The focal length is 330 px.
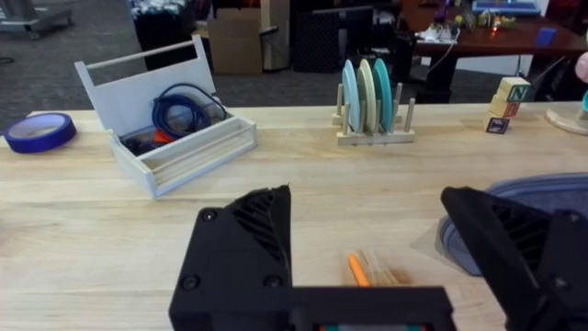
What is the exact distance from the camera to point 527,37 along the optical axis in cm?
137.3

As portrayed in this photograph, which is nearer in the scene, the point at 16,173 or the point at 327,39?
the point at 16,173

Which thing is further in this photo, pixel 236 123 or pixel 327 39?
pixel 327 39

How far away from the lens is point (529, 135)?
56.5cm

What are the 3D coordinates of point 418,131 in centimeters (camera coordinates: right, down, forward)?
(22.0, -6.6, 58.0)

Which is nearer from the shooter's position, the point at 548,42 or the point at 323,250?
the point at 323,250

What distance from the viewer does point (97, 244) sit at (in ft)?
1.257

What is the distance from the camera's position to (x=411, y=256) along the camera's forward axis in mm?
365

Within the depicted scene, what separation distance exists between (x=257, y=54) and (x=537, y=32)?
2.165 meters

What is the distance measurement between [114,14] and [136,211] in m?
5.858

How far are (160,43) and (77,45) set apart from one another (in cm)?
164.4

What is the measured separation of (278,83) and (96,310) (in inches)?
110.26

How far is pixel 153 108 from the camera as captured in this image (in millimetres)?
501

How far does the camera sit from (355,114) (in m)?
0.506

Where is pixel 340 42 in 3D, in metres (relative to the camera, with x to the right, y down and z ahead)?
(0.439, -1.129, 2.999)

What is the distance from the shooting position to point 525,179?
31.7 cm

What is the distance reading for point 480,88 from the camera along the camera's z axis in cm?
275.0

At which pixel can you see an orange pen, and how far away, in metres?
(357, 270), 0.341 metres
